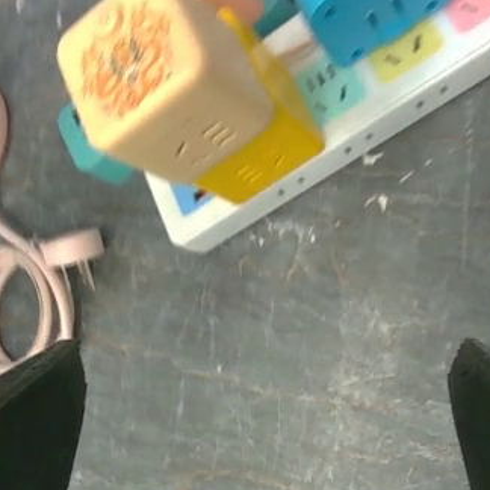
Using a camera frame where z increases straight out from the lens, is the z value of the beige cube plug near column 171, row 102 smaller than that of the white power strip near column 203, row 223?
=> Yes.
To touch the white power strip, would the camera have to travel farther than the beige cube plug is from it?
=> Yes.
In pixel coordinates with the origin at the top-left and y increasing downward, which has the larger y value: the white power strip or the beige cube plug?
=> The white power strip.
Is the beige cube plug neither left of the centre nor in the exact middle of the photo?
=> No.
